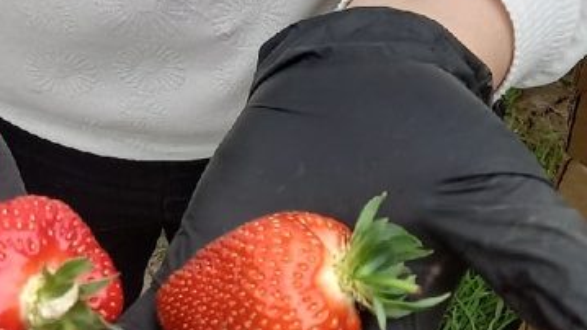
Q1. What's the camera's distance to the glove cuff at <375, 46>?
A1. roughly 56.1 cm

